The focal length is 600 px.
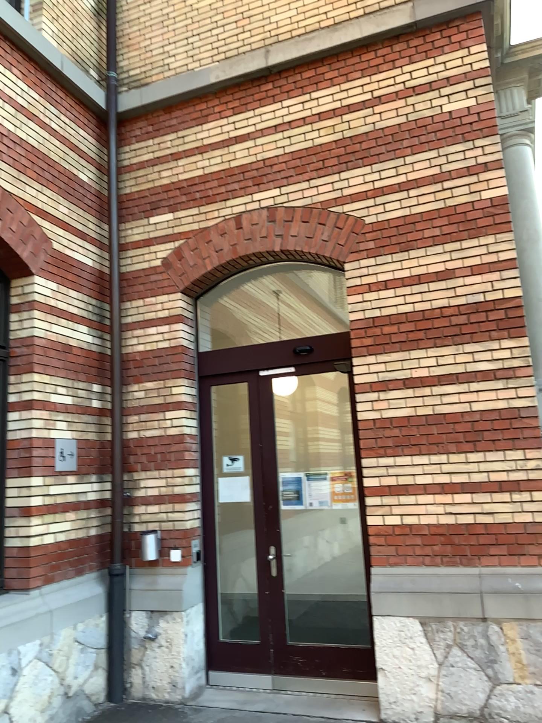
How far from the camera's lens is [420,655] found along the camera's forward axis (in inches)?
159

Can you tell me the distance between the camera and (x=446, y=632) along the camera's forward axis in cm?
403

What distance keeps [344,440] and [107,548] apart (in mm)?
2088

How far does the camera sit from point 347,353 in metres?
4.75

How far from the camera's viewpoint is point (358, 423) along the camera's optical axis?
4.59 m

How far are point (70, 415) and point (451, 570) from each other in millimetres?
3111

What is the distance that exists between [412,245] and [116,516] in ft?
10.5

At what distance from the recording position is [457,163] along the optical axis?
15.1ft

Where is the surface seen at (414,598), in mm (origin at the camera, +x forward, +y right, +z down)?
(4137, 1002, 1690)

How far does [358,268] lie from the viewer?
4777mm

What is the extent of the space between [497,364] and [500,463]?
0.70 metres

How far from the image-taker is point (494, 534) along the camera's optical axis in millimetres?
4105

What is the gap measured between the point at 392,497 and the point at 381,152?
2751 millimetres

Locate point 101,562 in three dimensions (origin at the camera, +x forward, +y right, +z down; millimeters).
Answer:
(4711, -1322, 1637)

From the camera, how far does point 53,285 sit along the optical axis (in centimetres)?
486

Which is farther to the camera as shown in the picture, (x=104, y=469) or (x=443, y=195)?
(x=104, y=469)

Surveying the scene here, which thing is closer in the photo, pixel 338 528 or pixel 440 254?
pixel 440 254

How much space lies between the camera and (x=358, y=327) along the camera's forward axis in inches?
186

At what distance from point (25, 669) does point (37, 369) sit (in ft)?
6.83

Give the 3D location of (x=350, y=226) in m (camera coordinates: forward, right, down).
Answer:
(4.86, 0.65, -1.03)
